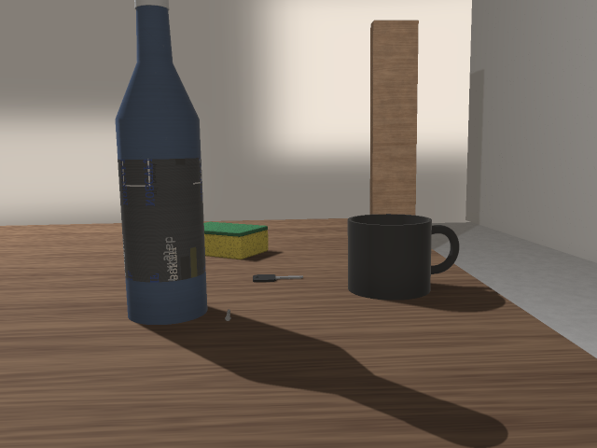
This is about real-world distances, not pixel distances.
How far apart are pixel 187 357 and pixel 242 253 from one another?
35.6cm

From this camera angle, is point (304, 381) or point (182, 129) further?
point (182, 129)

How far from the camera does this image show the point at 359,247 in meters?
0.564

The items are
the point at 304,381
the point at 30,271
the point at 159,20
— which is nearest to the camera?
the point at 304,381

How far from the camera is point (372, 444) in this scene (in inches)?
11.36

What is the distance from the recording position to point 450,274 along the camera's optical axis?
25.88 inches

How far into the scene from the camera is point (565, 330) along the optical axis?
2.213m

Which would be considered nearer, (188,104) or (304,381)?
(304,381)

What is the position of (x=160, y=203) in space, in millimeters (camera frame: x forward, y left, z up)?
(474, 122, 18)

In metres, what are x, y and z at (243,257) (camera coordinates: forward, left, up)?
(0.767, 0.078, -0.047)

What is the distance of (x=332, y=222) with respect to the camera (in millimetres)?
1116

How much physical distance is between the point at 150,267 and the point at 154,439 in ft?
0.680

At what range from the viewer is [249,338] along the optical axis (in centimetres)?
45.2

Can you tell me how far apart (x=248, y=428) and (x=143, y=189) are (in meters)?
0.246

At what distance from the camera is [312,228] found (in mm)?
1045

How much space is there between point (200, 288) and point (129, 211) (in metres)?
0.097

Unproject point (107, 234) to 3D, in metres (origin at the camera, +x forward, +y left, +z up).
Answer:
(1.006, 0.358, -0.020)

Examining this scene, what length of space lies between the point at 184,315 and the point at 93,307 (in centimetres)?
11.5

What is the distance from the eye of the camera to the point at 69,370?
0.393 meters

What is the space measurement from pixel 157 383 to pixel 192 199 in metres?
0.180

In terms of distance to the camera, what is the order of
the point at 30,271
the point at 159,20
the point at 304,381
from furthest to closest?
the point at 30,271 > the point at 159,20 > the point at 304,381

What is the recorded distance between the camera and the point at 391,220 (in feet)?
2.067
